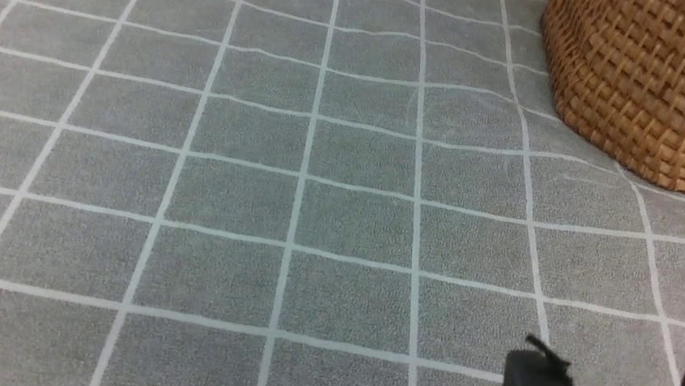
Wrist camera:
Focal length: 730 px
pixel (x=50, y=38) distance to camera (cm): 36
distance between pixel (x=678, y=89) and pixel (x=50, y=38) (cm): 29
pixel (x=401, y=12) depth beyond pixel (x=678, y=89) (cm): 11
pixel (x=429, y=114) depth (from camera) (cm): 37
measured depth of pixel (x=194, y=99) (cm): 34
pixel (x=678, y=60) z distance from camera (cm): 32
